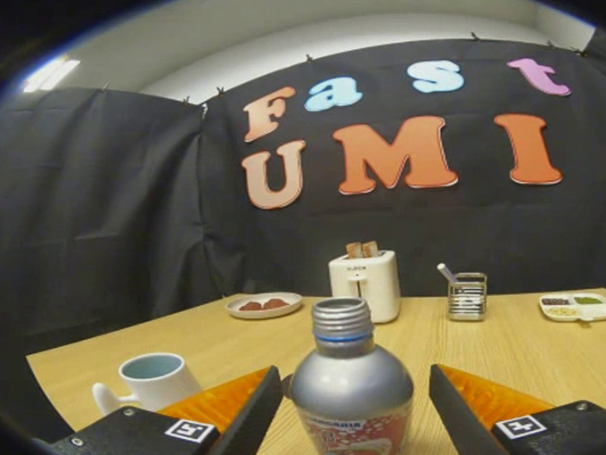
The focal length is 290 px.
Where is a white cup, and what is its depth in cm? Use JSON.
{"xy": [152, 380], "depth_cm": 21.9}
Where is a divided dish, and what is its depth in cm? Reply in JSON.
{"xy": [577, 306], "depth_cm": 48.0}
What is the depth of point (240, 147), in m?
1.054
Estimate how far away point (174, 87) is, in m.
1.225
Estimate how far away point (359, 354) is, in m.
0.158
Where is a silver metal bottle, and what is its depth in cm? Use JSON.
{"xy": [351, 392], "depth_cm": 14.4}
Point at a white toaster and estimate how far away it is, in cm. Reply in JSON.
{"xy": [365, 284], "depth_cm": 60.1}
